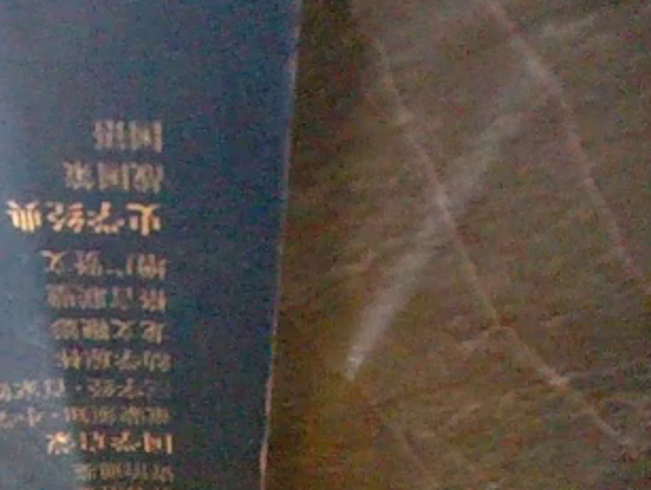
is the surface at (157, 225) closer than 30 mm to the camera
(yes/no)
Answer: No
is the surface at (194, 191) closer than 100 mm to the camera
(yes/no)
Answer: Yes
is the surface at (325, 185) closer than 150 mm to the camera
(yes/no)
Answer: Yes
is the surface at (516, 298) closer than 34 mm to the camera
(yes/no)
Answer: No
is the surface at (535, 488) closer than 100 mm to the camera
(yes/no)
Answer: Yes
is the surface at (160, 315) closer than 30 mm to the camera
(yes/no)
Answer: No
